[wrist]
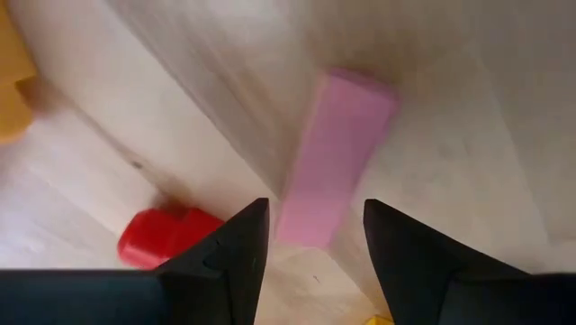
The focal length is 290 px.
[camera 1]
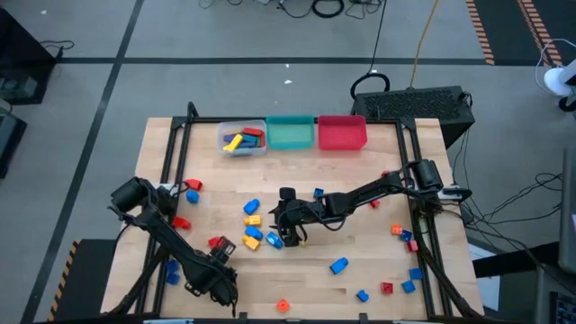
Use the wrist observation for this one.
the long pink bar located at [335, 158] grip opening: 26 mm
